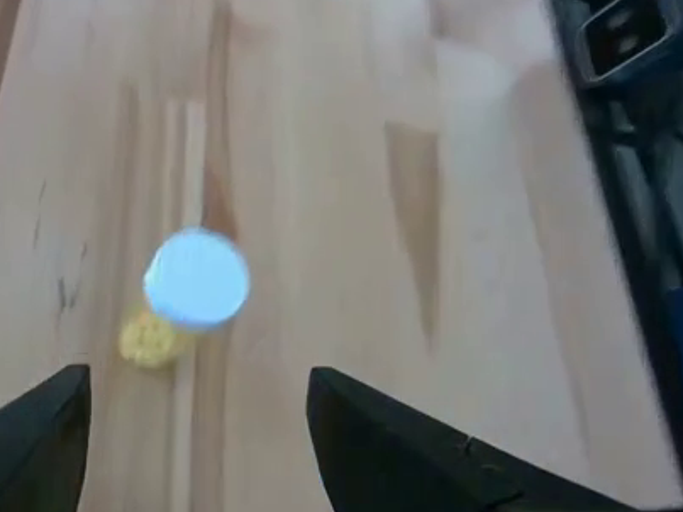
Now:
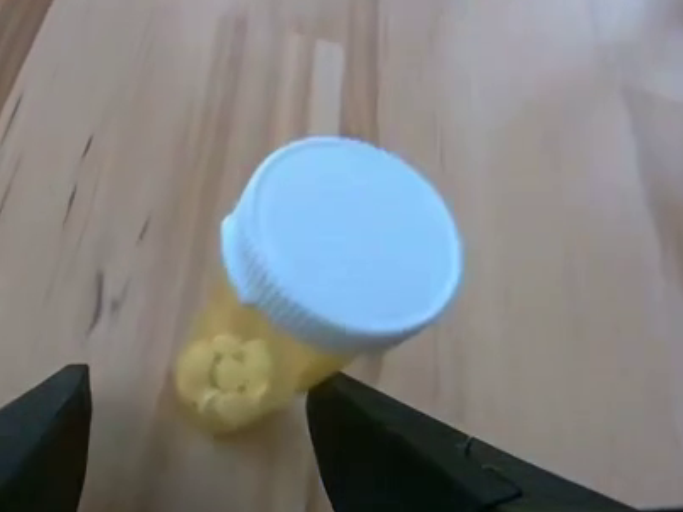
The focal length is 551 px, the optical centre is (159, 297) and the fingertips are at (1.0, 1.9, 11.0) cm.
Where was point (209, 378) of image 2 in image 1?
[139, 341]
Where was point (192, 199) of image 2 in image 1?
[114, 224]
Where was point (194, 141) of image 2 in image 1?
[111, 182]
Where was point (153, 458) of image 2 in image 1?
[107, 392]
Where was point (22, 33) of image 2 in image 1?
out of view
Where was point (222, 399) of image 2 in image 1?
[147, 351]
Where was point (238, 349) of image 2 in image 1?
[154, 322]
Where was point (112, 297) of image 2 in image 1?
[70, 295]
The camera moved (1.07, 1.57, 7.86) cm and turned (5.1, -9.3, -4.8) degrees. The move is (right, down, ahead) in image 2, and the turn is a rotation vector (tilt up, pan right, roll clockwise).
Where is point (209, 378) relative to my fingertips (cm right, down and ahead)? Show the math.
In image 1: (139, 341)
Lens distortion: small, but the point shifts too little to triangulate reliably
Estimated depth ≈ 10.2 cm
Right of the camera = (x − centre x) × depth / focal length = (209 − 159) × 10.2 / 551 = 0.9 cm
Down from the camera = (y − centre y) × depth / focal length = (378 − 297) × 10.2 / 551 = 1.5 cm
Offset = (right, down, depth) − fingertips = (0.9, 1.5, 10.2) − (1.0, 1.9, 11.0) = (-0.1, -0.4, -0.8) cm
Would closing now pinch that exact spot? yes
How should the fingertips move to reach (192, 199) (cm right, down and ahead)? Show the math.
In image 1: (114, 224)
Lens distortion: small
Without the rotation = (114, 224) rotated by (-5.1, 9.3, 4.8) degrees = (208, 274)
Shift in y = 274 − 199 = 75 px
Pixels from centre = 274 − 297 = -23 px
Depth = (focal length × move down − pixels from centre × move ahead) / shift = (551 × 1.57 − (-23) × 7.86) / 75 = (865.07 − (-180.78)) / 75 = 1045.85 / 75 = 13.9 cm
Right of the camera = (x − centre x) × depth / focal length = (192 − 159) × 13.9 / 551 = 0.8 cm
Down from the camera = (y − centre y) × depth / focal length = (199 − 297) × 13.9 / 551 = -2.5 cm
Offset = (right, down, depth) − fingertips = (0.8, -2.5, 13.9) − (1.0, 1.9, 11.0) = (-0.2, -4.4, 2.9) cm
Would closing now pinch that exact spot? no
